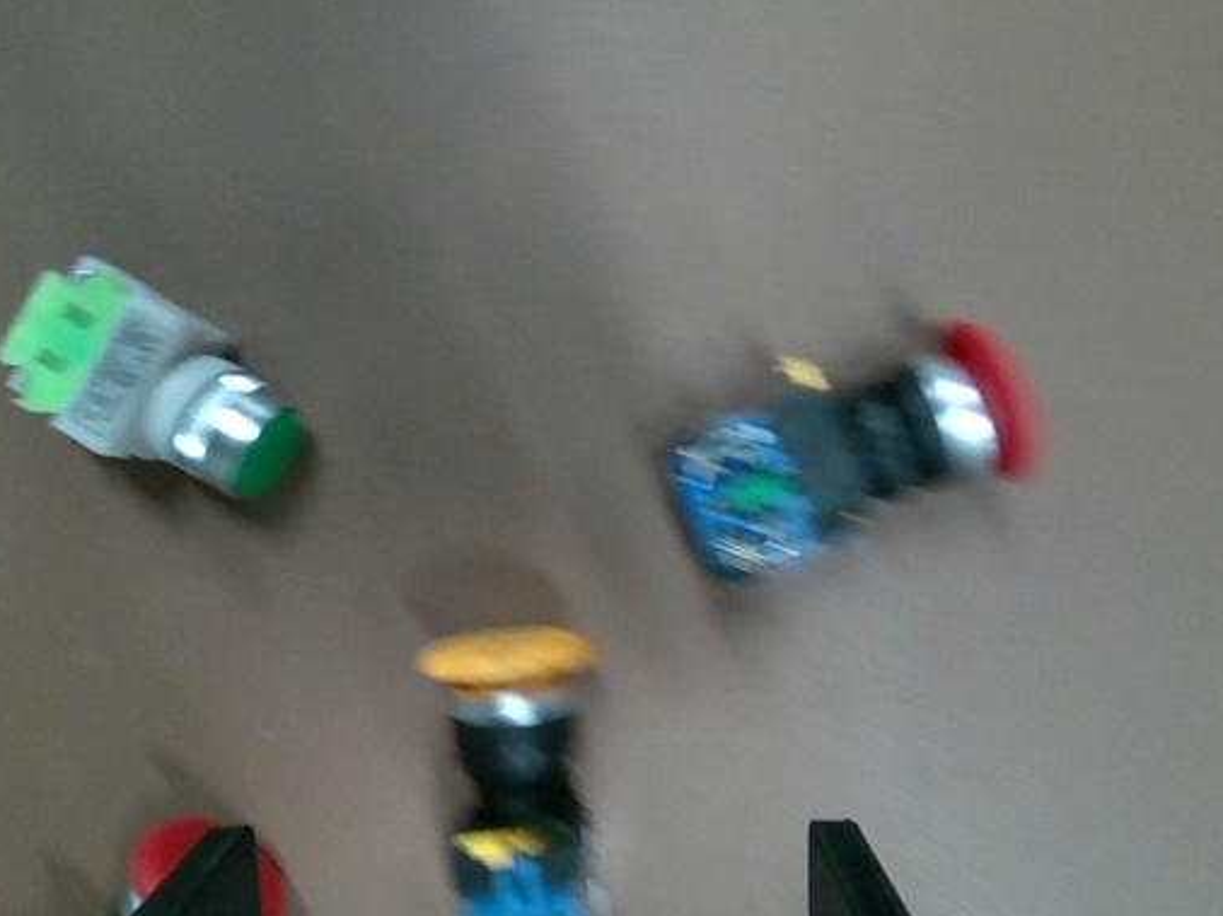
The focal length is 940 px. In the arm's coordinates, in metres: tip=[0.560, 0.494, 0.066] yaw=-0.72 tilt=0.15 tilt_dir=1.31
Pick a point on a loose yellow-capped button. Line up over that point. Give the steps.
Loose yellow-capped button: at (513, 786)
Spot straight below the gripper: (556, 776)
Error right in the picture ~ -0.008 m
Error up in the picture ~ -0.002 m
Picture right, in the arm's axes = (cos(yaw), sin(yaw)) = (cos(-0.72), sin(-0.72)) = (0.752, -0.659)
Picture up, in the arm's axes = (-sin(yaw), cos(yaw)) = (0.659, 0.752)
Move = error right * picture right + error up * picture up = -0.008 * (0.752, -0.659) + (-0.002) * (0.659, 0.752) = (-0.007, 0.004) m
Goal = tip + move = (0.560, 0.494) + (-0.007, 0.004) = (0.553, 0.498) m
Length of the move = sqrt((-0.007)**2 + 0.004**2) = 0.008 m
Lined up to begin with (within 0.02 m)? 0.008 < 0.02, so yes
